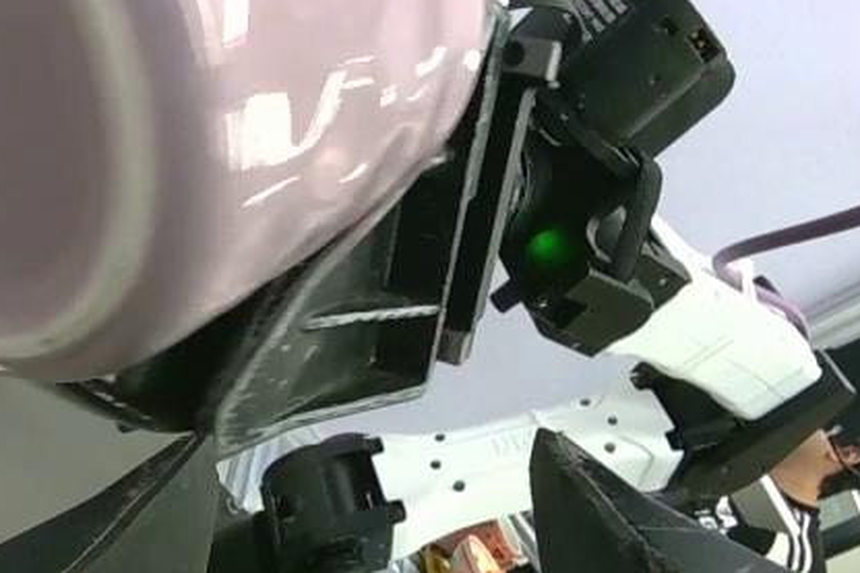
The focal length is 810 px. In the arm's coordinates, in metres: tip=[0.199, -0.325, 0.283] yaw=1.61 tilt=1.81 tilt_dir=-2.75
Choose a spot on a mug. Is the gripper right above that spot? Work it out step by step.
Mug: at (60, 96)
Going straight down, the gripper lands: below the picture
Offset right in the picture ≈ -0.074 m
Offset up in the picture ≈ -0.045 m (as if seen from straight overhead; perspective puts the point's pixel above the landing spot)
Picture right, in the arm's axes = (cos(yaw), sin(yaw)) = (cos(1.61), sin(1.61)) = (-0.039, 0.999)
Picture up, in the arm's axes = (-sin(yaw), cos(yaw)) = (-0.999, -0.039)
Move = offset right × picture right + offset up × picture up = -0.074 × (-0.039, 0.999) + (-0.045) × (-0.999, -0.039) = (0.048, -0.072) m
Goal = tip + move = (0.199, -0.325) + (0.048, -0.072) = (0.247, -0.397) m
Distance to move = √(0.048² + (-0.072)²) = 0.087 m
Lined up (within 0.02 m)? 0.087 ≥ 0.02, so no
